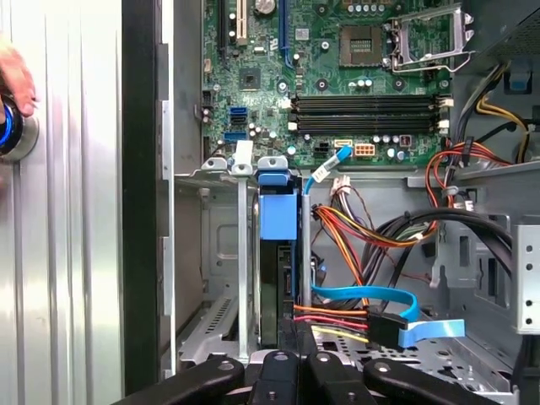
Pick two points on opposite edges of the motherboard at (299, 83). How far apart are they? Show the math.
Actual size ≈ 24.7 cm
Opposite edges: (203, 83), (450, 83)
Size in the image = 450 - 203 = 247 px
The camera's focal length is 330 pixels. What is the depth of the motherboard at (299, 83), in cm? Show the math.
Depth = focal length * actual size / size in the image = 330 * 24.7 / 247 = 33.0 cm
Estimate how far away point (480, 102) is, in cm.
30.5
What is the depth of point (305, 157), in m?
0.335
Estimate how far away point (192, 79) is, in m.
0.315
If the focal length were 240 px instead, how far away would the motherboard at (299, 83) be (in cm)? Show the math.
Depth = focal length * actual size / size in the image = 240 * 24.7 / 247 = 24.0 cm
